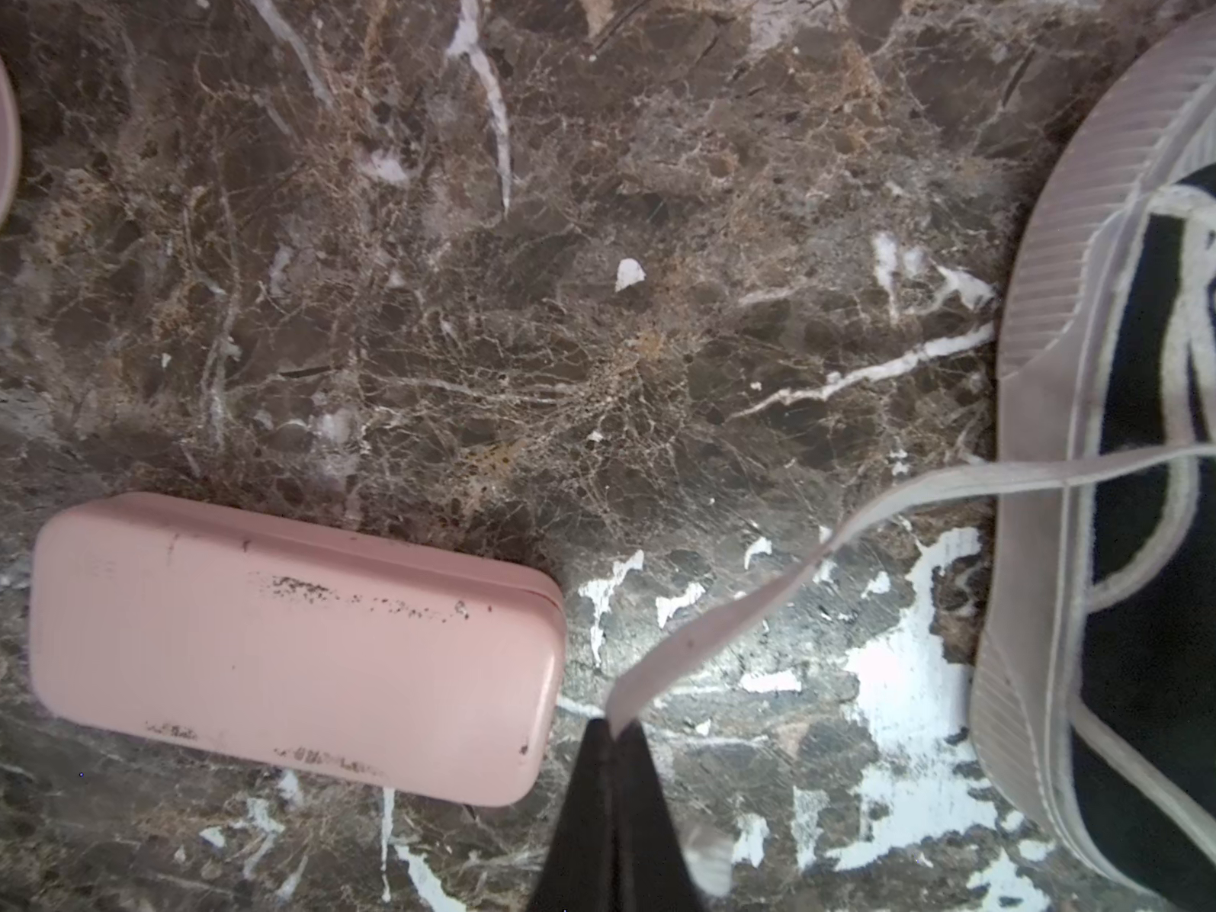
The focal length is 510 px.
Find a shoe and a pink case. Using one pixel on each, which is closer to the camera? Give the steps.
Shoe: pixel (1175, 614), depth ≈ 13.0 cm
Pink case: pixel (255, 637), depth ≈ 15.8 cm
Depths: 13.0 < 15.8
Answer: shoe
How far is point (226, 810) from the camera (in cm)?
20.5
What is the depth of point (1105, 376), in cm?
14.1
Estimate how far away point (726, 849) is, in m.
0.210
